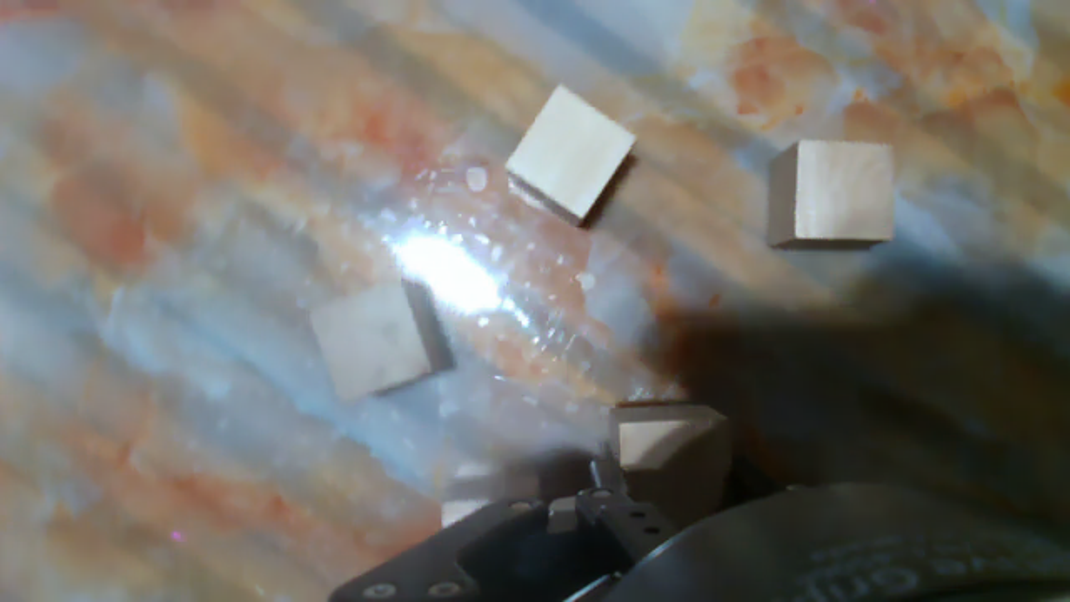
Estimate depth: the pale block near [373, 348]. 22.9cm
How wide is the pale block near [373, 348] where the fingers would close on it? 2.9cm
